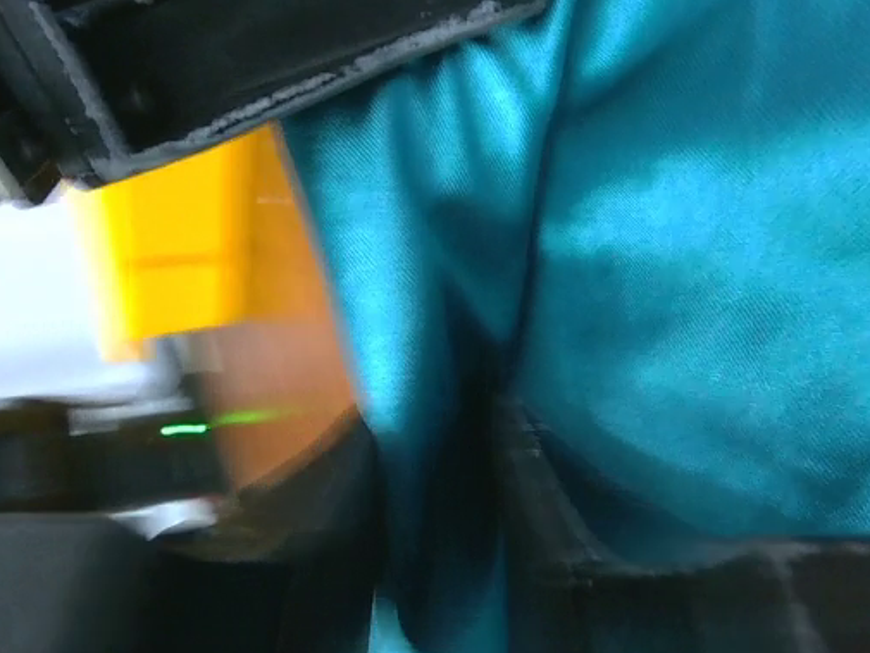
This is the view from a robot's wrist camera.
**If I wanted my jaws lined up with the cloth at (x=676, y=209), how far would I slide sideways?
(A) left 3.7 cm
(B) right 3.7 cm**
B

